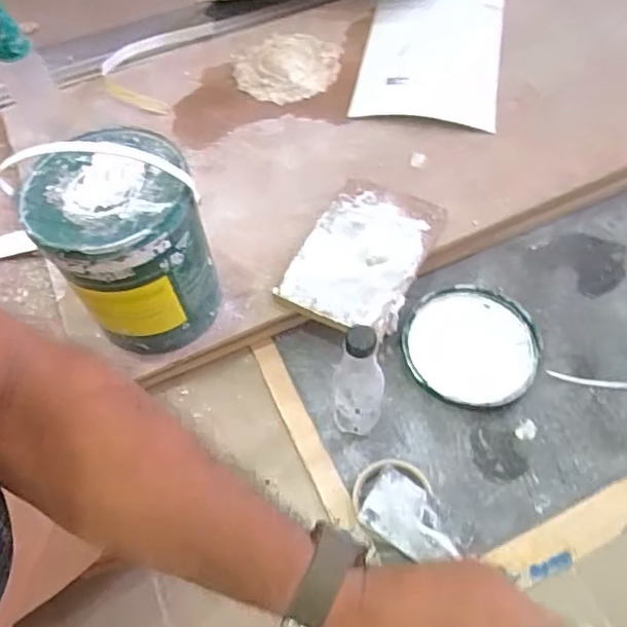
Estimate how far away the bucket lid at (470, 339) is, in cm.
74.2
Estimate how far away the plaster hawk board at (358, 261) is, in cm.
75.6
